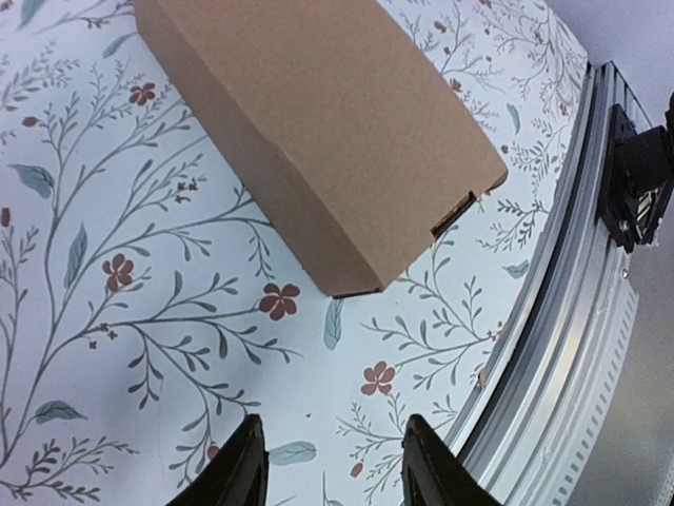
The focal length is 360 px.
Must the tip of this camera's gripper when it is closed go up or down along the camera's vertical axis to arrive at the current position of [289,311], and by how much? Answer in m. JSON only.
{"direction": "up", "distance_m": 0.024}

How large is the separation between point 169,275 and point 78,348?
0.054 m

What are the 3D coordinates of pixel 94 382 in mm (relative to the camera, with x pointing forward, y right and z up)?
(124, -103, -58)

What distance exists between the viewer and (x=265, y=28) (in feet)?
0.398

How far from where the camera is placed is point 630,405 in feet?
0.839

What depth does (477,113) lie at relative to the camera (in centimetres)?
22.8

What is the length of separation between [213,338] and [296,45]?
0.126 m

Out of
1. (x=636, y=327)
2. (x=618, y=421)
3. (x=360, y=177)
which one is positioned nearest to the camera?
(x=360, y=177)

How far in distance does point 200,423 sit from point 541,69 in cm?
38.8

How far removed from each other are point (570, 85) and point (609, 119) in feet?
0.278

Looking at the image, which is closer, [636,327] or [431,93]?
[431,93]

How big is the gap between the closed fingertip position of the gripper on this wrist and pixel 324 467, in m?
0.081

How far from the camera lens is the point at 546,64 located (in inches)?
11.26

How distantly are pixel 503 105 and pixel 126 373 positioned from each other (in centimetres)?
29.6

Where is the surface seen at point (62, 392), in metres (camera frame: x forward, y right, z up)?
(0.117, -0.119, -0.063)

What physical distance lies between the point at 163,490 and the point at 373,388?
0.372 feet

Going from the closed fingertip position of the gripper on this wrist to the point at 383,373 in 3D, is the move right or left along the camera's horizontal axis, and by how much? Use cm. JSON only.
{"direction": "right", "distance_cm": 2.5}

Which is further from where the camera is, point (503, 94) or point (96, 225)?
point (503, 94)

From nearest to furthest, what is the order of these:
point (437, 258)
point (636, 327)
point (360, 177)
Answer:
point (360, 177)
point (437, 258)
point (636, 327)

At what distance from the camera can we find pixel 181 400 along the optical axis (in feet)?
0.448

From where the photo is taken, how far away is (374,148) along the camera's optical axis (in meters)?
0.127

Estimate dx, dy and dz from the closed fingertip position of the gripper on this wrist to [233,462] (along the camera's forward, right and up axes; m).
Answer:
(-0.025, -0.023, 0.005)

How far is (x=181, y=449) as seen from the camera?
0.132 meters

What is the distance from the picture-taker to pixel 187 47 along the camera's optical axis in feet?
0.371

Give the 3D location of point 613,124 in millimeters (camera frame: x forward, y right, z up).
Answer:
(315, 327, 143)

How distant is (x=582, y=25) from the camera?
357 millimetres

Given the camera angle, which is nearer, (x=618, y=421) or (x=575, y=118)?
(x=618, y=421)
